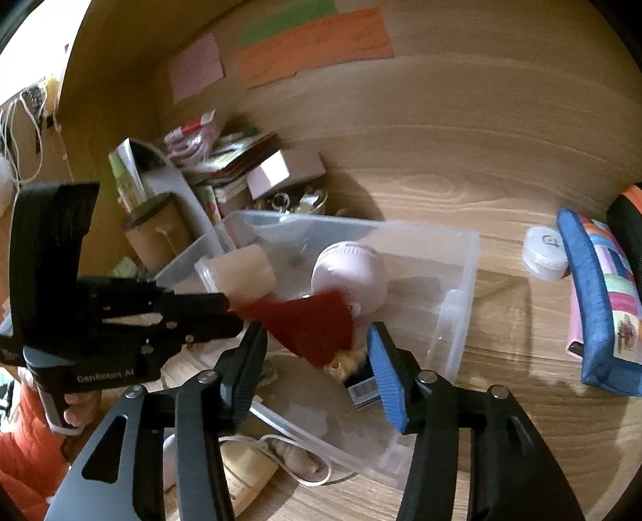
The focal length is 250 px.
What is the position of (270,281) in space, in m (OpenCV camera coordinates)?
(-0.049, 0.020, 0.243)

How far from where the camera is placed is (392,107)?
0.760 ft

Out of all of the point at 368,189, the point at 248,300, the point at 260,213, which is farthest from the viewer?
the point at 368,189

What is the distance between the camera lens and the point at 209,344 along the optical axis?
0.229 meters

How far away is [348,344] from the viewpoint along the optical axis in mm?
170

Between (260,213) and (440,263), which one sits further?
(260,213)

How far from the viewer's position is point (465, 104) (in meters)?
0.189

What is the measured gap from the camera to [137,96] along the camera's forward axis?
332 mm

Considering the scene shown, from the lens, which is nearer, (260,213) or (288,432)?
(288,432)

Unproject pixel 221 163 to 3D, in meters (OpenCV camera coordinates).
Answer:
(-0.115, -0.113, 0.264)

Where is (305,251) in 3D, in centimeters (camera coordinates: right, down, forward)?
(-1.6, -0.9, 27.2)

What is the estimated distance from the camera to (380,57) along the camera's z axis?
0.197m

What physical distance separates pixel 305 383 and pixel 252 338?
0.103 meters

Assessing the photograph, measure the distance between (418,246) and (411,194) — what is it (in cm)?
12.7

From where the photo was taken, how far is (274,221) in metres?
0.258

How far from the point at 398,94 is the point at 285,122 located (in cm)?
15.6

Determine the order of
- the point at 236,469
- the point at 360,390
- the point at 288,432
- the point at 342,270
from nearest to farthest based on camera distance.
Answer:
the point at 288,432
the point at 236,469
the point at 360,390
the point at 342,270

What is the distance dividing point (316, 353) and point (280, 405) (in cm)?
5.7

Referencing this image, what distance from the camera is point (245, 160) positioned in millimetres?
298

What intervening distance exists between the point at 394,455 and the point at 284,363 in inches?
4.60

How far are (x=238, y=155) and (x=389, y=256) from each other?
20.9cm

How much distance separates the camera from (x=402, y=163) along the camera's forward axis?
0.881ft

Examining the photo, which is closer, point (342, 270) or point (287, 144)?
point (342, 270)
